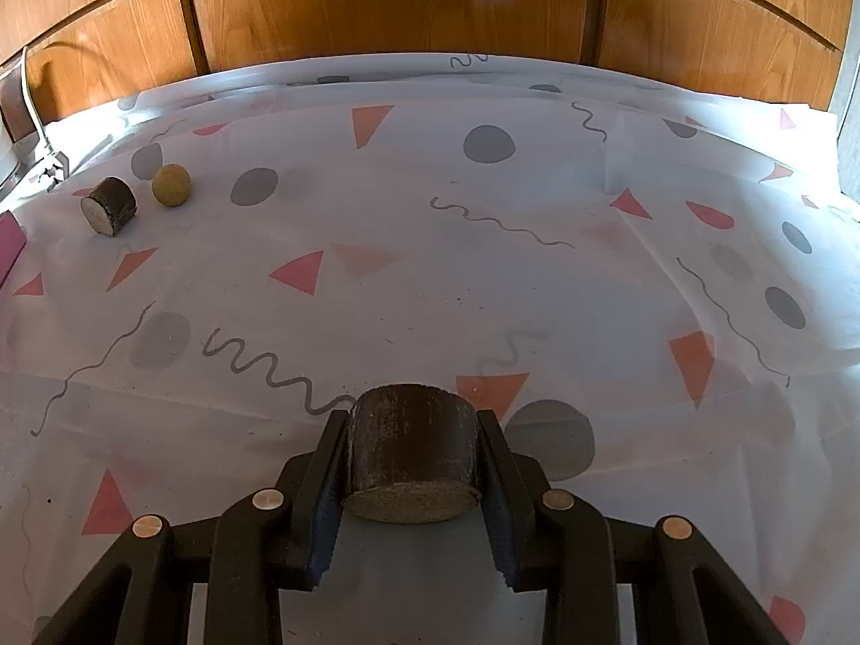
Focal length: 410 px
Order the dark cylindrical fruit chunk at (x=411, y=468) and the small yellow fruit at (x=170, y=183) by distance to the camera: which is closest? The closer one is the dark cylindrical fruit chunk.
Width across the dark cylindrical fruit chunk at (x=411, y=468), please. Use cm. Around 3.2 cm across.
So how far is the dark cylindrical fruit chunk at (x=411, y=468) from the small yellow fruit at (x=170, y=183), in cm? Close to 22.0 cm.
